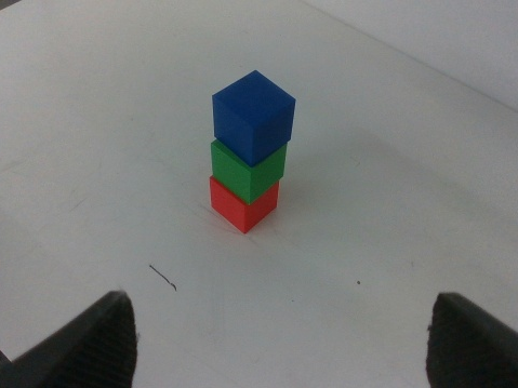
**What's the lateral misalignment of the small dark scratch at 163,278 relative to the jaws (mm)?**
left by 100

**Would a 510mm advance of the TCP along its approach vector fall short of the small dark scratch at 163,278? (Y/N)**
N

